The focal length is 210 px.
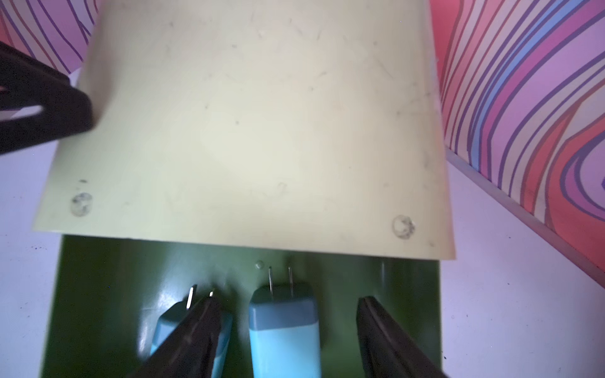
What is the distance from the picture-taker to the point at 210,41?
110 millimetres

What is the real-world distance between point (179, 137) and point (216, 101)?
0.077ft

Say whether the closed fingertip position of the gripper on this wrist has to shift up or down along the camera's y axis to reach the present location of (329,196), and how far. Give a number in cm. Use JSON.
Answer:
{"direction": "up", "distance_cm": 4.7}

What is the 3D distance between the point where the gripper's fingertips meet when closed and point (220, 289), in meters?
0.084

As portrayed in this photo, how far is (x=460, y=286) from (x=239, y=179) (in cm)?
35.3

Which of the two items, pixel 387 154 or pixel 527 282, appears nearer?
pixel 387 154

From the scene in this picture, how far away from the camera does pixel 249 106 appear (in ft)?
0.335

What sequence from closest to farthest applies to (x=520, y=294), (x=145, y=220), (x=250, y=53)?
(x=145, y=220) < (x=250, y=53) < (x=520, y=294)

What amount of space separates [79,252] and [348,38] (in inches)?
7.27

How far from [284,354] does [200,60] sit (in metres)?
0.154

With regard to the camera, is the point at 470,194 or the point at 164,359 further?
the point at 470,194

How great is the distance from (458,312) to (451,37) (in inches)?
13.40

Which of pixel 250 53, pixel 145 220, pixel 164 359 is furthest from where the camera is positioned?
pixel 250 53

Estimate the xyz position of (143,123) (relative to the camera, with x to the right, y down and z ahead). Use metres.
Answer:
(-0.070, -0.029, 0.099)

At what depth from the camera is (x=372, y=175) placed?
0.095 m

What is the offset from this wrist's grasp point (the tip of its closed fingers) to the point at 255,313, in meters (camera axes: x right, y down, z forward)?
(-0.023, 0.018, 0.029)

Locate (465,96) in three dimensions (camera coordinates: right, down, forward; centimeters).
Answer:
(25.0, -12.5, 30.6)

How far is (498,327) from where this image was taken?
0.931 feet

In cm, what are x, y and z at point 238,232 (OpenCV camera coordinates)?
(-2.3, 1.7, 8.7)

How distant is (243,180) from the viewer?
9.3 centimetres

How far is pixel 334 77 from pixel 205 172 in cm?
7.5

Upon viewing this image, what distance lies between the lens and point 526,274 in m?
0.302

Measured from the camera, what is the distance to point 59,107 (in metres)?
0.089

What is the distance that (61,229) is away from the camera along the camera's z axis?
89 mm

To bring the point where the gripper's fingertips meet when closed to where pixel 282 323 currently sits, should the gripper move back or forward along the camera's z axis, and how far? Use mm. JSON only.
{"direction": "forward", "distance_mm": 27}

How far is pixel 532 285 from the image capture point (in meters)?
0.298

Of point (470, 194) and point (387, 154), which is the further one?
point (470, 194)
